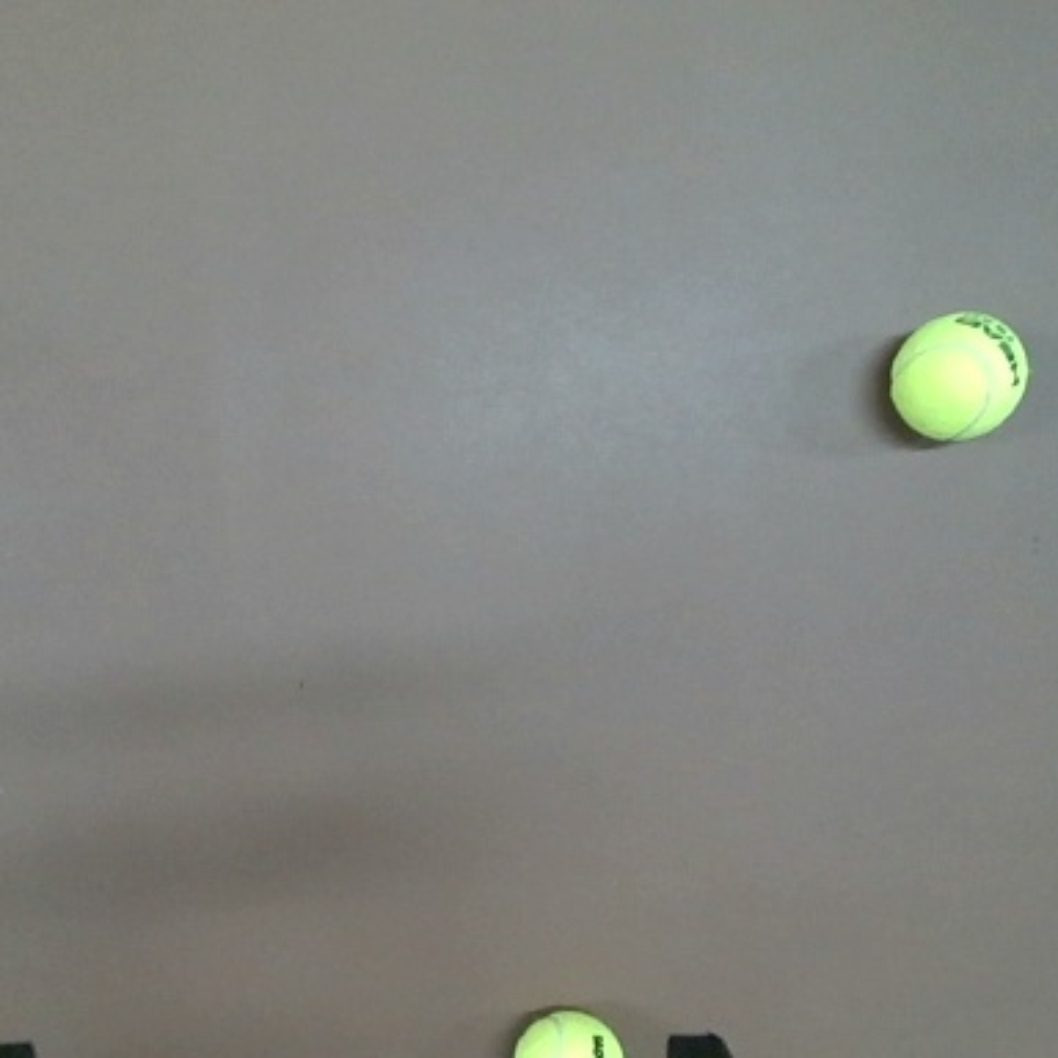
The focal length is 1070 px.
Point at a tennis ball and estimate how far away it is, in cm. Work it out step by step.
Pixel: (960, 373)
Edge pixels: (915, 332), (1003, 420)
Span in the image = √((1003 − 915)² + (420 − 332)²) = 124 px
Physical span ≈ 6.5 cm
Distance = focal length × physical span ÷ span in the image = 1070 × 6.5 ÷ 124 = 56.1 cm
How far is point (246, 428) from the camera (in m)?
0.625
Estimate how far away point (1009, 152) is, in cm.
58.6
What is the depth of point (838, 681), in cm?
63.8
